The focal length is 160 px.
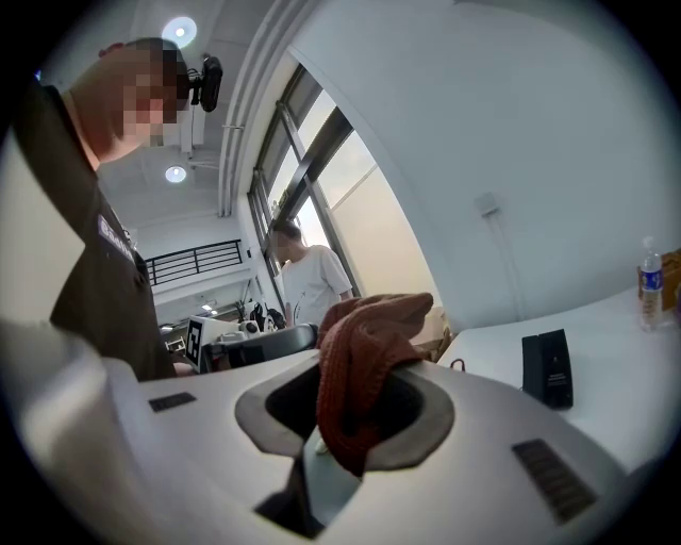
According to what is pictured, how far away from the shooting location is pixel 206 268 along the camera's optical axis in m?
3.347

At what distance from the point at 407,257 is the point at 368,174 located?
78.4cm

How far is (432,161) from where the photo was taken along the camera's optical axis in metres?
0.625

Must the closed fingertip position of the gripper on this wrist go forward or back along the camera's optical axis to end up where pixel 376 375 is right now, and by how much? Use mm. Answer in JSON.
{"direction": "back", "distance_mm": 35}

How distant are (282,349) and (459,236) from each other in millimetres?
801

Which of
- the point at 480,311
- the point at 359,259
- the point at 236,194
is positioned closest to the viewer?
the point at 480,311

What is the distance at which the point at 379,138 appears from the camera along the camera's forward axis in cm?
77.2

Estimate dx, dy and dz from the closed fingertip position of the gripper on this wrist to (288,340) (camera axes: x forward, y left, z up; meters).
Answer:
(0.030, 0.044, -0.010)

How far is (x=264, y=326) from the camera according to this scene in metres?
2.814

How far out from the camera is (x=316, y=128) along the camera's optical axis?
162.1 centimetres

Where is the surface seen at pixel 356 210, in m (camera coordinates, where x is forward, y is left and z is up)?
(1.439, -0.121, 0.572)

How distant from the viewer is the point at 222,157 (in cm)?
252.8

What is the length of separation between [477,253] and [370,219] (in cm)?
92.2

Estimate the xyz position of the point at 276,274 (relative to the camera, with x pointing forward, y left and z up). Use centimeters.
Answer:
(332.0, 147.1, -5.7)

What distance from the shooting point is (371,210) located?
4.348 ft

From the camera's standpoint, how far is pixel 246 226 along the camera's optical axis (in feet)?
11.188

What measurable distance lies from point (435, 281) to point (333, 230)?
1.184 meters

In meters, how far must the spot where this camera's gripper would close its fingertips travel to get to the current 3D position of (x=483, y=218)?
0.795

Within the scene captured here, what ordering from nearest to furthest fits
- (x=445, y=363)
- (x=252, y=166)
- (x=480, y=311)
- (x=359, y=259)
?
(x=445, y=363), (x=480, y=311), (x=359, y=259), (x=252, y=166)

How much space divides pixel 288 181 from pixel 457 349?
2778 millimetres

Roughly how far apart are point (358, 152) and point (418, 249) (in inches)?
41.01

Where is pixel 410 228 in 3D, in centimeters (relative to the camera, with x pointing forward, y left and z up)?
(112.3, -49.1, 32.1)

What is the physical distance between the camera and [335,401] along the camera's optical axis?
2.59 inches

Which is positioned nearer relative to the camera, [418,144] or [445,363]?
[445,363]

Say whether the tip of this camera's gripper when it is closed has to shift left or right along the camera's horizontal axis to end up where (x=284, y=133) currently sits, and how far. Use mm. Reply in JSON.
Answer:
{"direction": "left", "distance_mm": 991}

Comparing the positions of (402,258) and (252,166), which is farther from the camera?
(252,166)
